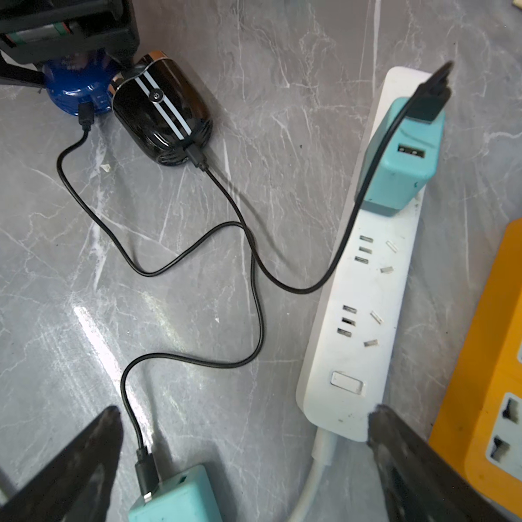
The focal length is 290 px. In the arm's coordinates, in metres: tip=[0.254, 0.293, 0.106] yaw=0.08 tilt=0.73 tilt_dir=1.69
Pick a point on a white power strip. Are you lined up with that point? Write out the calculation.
White power strip: pixel (341, 385)
Where the gripper would land if lowered straight down: (252, 382)
Offset right in the image ≈ 0.048 m
Offset up in the image ≈ 0.003 m
Image right, in the arm's axes = (cos(yaw), sin(yaw)) = (cos(0.08), sin(0.08)) = (0.997, 0.080)
Image up, in the arm's axes = (-sin(yaw), cos(yaw)) = (-0.080, 0.997)
Move = offset right * image right + offset up * image up = 0.048 * (0.997, 0.080) + 0.003 * (-0.080, 0.997) = (0.048, 0.007) m
Target = tip + move = (0.254, 0.293) + (0.048, 0.007) = (0.302, 0.300) m
Length of the move = sqrt(0.048^2 + 0.007^2) = 0.049 m
Lined up (within 0.02 m)? 0.049 >= 0.02, so no
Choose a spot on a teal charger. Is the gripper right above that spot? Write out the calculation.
Teal charger: pixel (408, 165)
Where the gripper would land if lowered straight down: (252, 382)
Offset right in the image ≈ 0.072 m
Offset up in the image ≈ 0.098 m
Image right, in the arm's axes = (cos(yaw), sin(yaw)) = (cos(0.08), sin(0.08)) = (0.997, 0.080)
Image up, in the arm's axes = (-sin(yaw), cos(yaw)) = (-0.080, 0.997)
Move = offset right * image right + offset up * image up = 0.072 * (0.997, 0.080) + 0.098 * (-0.080, 0.997) = (0.064, 0.103) m
Target = tip + move = (0.254, 0.293) + (0.064, 0.103) = (0.318, 0.396) m
Length of the move = sqrt(0.064^2 + 0.103^2) = 0.121 m
Lined up (within 0.02 m)? 0.121 >= 0.02, so no
